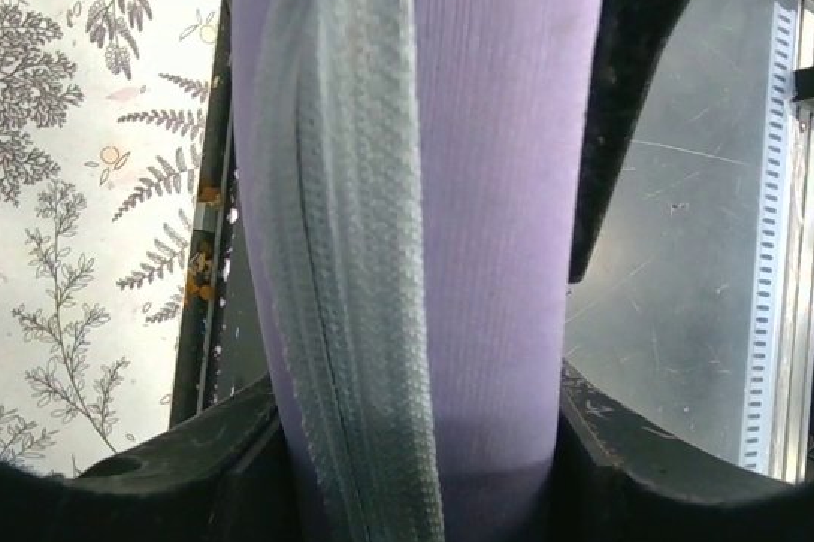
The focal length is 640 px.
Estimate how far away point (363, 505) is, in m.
0.074
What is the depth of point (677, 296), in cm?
50.6
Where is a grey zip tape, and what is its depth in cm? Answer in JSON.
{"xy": [333, 164], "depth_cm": 5.8}
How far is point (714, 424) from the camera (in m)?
0.538
